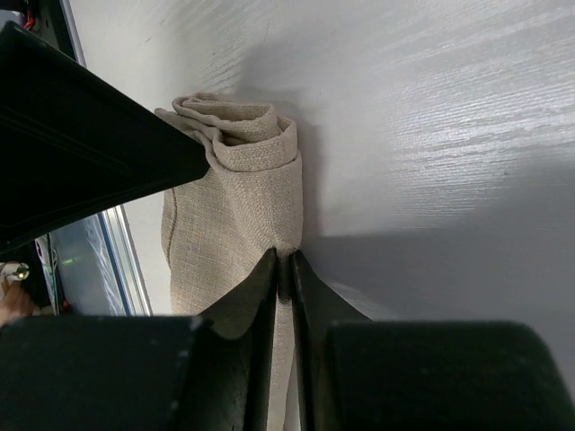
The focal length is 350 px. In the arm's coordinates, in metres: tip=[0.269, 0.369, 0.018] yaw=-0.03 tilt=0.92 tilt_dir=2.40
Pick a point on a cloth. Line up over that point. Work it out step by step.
Cloth: at (222, 219)
Spot straight below the gripper: (289, 254)
Error right in the picture ≈ -0.034 m
Error up in the picture ≈ 0.010 m
Picture right, in the arm's axes = (cos(yaw), sin(yaw)) = (cos(-0.03), sin(-0.03)) = (1.000, -0.030)
Picture up, in the arm's axes = (-sin(yaw), cos(yaw)) = (0.030, 1.000)
Move = error right × picture right + error up × picture up = -0.034 × (1.000, -0.030) + 0.010 × (0.030, 1.000) = (-0.034, 0.011) m
Goal = tip + move = (0.269, 0.369) + (-0.034, 0.011) = (0.235, 0.380) m
Length of the move = √((-0.034)² + 0.011²) = 0.036 m
Lined up to begin with (within 0.02 m)? 0.036 ≥ 0.02, so no
